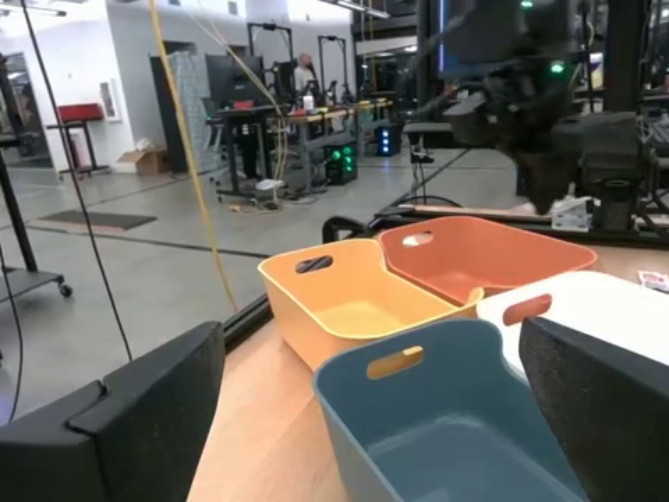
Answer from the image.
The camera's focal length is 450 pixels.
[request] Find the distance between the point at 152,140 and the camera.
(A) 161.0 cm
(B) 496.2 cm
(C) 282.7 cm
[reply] B
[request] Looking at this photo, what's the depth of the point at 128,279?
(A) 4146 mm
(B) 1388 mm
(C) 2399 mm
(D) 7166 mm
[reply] C
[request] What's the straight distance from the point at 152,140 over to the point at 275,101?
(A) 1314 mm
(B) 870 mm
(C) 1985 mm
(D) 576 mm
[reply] C
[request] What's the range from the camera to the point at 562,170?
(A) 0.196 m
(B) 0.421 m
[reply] B
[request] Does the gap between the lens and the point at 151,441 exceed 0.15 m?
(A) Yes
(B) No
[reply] B
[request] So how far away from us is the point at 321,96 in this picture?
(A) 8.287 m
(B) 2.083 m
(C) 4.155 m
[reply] C
